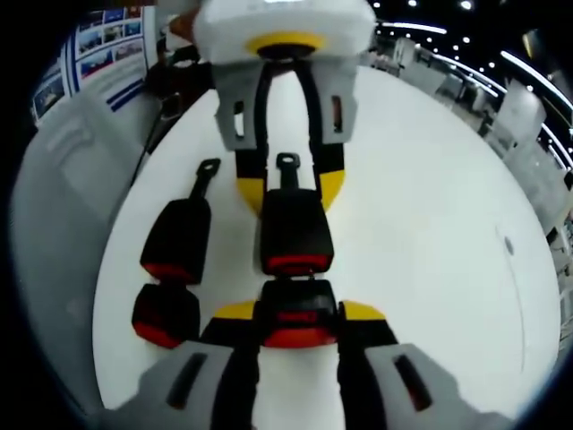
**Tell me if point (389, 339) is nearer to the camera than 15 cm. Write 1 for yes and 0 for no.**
1

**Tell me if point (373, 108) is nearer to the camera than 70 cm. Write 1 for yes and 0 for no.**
1

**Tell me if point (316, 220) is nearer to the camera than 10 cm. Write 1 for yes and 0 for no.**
0

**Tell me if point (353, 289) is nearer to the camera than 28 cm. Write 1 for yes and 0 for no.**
1

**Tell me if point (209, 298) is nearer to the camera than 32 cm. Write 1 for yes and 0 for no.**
1

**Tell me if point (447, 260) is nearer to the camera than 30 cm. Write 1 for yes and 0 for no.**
1

